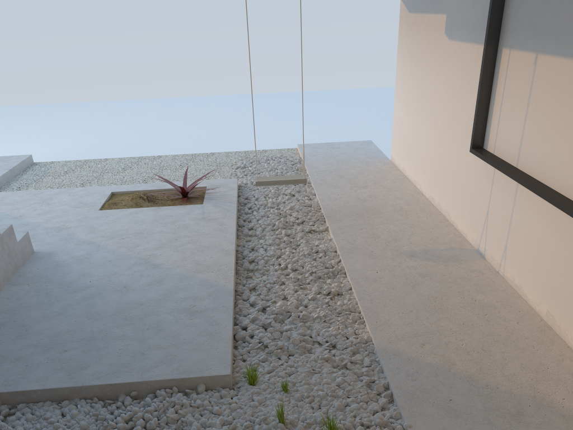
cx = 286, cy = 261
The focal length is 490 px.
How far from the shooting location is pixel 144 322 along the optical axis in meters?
3.07

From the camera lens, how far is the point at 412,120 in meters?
5.28

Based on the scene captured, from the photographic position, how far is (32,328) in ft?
9.98

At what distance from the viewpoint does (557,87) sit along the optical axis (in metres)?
2.72

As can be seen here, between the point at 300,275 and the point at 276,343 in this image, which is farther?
the point at 300,275

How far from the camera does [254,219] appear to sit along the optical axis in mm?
4715

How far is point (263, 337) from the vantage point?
2.95 metres

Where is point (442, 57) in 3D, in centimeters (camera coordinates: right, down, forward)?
(137, -179, 435)

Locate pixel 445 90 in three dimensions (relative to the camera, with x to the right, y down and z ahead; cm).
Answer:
(139, -150, 432)

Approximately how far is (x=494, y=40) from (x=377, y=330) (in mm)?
2095

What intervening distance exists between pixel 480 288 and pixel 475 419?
1278 mm

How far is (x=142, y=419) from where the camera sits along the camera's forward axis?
2.45 meters

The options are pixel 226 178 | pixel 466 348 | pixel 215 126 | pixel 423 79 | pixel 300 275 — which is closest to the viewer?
pixel 466 348

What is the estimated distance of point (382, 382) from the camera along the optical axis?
2629 mm

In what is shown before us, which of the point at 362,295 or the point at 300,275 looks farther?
the point at 300,275

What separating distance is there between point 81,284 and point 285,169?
3199mm

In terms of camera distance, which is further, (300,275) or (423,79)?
(423,79)

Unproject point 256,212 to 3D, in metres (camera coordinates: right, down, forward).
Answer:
(-0.30, -0.49, 4.87)

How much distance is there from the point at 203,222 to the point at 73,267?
1189 mm

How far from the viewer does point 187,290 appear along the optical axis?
340cm

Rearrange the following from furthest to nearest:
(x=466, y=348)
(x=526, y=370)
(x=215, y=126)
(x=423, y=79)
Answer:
(x=215, y=126) → (x=423, y=79) → (x=466, y=348) → (x=526, y=370)

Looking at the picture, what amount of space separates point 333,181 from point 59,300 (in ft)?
10.6

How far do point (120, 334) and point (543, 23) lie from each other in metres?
3.04
